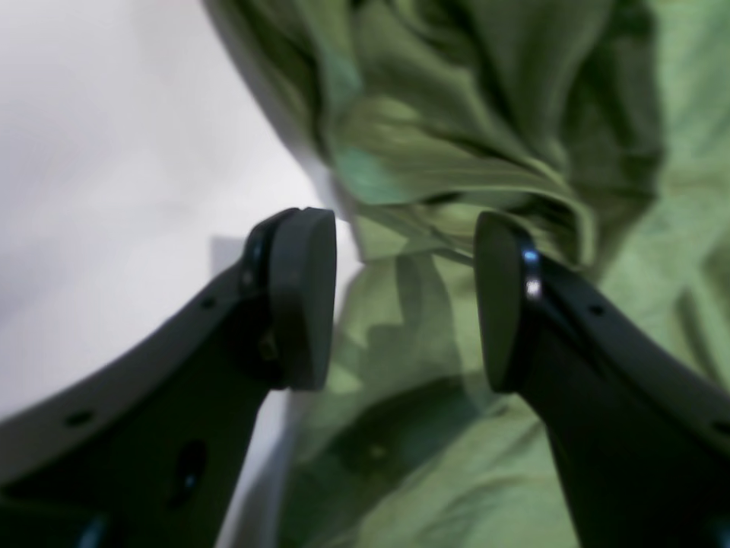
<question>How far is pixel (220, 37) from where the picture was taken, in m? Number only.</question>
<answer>0.167</answer>
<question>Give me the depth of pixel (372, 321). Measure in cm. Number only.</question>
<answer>17.4</answer>
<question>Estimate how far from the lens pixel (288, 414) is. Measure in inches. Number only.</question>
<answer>7.8</answer>
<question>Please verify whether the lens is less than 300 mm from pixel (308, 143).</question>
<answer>Yep</answer>
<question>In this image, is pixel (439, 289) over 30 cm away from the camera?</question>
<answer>Nope</answer>
